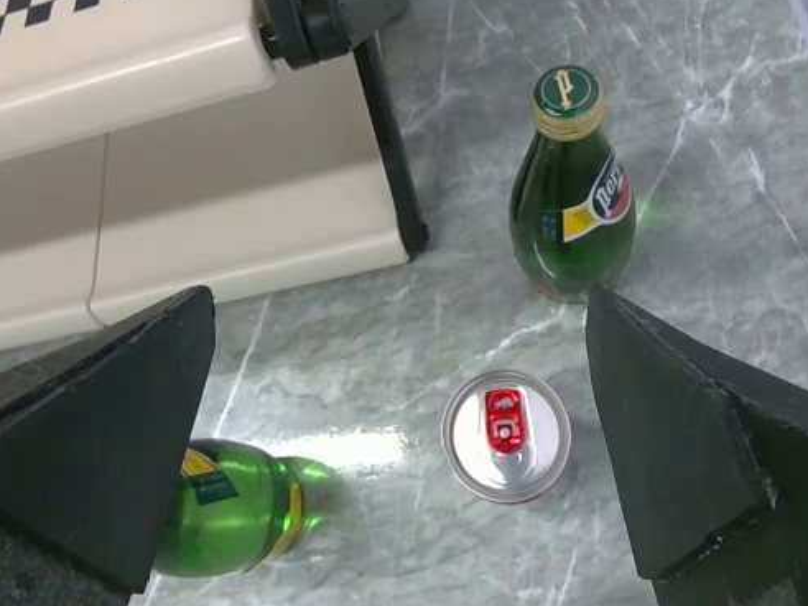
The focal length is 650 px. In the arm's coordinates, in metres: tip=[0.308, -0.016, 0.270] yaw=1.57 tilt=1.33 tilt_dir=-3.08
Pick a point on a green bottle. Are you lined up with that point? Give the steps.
Green bottle: at (236, 514)
Spot straight below the gripper: (484, 405)
Offset right in the picture ≈ -0.128 m
Offset up in the picture ≈ -0.040 m
Picture right, in the arm's axes = (cos(yaw), sin(yaw)) = (cos(1.57), sin(1.57)) = (0.001, 1.000)
Picture up, in the arm's axes = (-sin(yaw), cos(yaw)) = (-1.000, 0.001)
Move = offset right × picture right + offset up × picture up = -0.128 × (0.001, 1.000) + (-0.040) × (-1.000, 0.001) = (0.040, -0.128) m
Target = tip + move = (0.308, -0.016) + (0.040, -0.128) = (0.348, -0.144) m
Distance to move = √(0.040² + (-0.128)²) = 0.134 m
Lined up (within 0.02 m)? 0.134 ≥ 0.02, so no
